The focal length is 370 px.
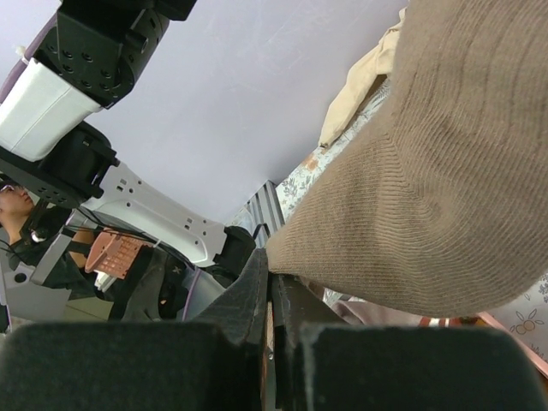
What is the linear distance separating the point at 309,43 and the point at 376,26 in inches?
5.40

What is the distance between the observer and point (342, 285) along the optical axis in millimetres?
114

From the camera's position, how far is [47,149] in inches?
15.04

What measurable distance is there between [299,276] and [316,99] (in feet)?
2.424

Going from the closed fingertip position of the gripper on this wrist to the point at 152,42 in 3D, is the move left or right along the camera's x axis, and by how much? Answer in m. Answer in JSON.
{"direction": "left", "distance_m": 0.081}

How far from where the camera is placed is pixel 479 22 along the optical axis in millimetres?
96

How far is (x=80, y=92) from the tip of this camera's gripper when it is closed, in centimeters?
22.4

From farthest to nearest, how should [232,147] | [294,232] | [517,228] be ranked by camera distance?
1. [232,147]
2. [294,232]
3. [517,228]

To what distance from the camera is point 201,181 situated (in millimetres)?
869

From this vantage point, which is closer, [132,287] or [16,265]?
[16,265]

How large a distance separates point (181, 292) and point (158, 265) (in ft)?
0.331

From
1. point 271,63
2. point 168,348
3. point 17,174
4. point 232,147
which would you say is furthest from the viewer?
point 232,147

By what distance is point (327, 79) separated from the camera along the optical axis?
0.777 metres

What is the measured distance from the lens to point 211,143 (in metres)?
0.818

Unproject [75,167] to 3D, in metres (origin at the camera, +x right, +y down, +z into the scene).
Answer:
(-0.232, -0.045, 0.432)

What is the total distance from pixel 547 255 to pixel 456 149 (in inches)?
1.43

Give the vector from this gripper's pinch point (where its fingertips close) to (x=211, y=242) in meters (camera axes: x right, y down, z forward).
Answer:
(-0.092, 0.035, 0.401)

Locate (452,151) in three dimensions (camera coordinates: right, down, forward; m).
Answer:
(0.049, -0.015, 0.102)

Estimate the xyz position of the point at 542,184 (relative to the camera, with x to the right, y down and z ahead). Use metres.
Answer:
(0.068, -0.005, 0.093)

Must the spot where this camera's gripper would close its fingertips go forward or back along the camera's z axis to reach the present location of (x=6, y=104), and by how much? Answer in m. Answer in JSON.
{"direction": "forward", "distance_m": 0.181}

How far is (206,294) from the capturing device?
824 mm

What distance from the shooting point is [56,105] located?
12.04 inches

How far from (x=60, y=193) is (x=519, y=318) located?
19.83 inches

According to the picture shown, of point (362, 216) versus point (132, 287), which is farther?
point (132, 287)

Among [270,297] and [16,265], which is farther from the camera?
[16,265]

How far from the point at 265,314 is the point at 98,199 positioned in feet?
1.415

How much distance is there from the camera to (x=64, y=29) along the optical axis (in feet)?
0.715
